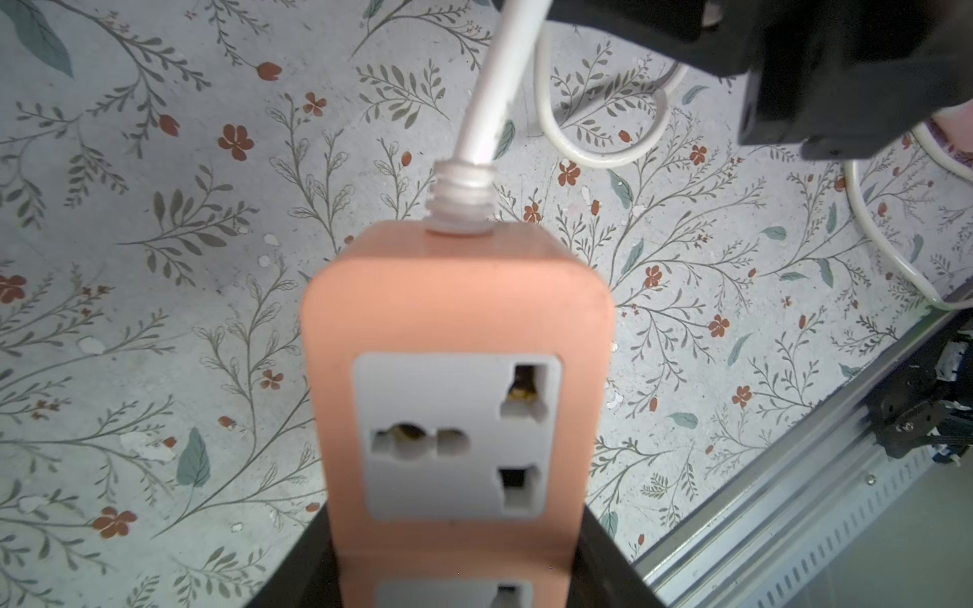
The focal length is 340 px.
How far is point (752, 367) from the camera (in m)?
0.264
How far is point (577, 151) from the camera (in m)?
0.186
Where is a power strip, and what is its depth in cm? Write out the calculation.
Position in the image: (457, 321)
Opposite edges: (315, 414), (600, 414)
Apparent size = 600 − 315 = 285 px
True size ≈ 4.8 cm
Depth = focal length × true size / apparent size = 340 × 4.8 / 285 = 5.7 cm
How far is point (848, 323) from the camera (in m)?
0.280
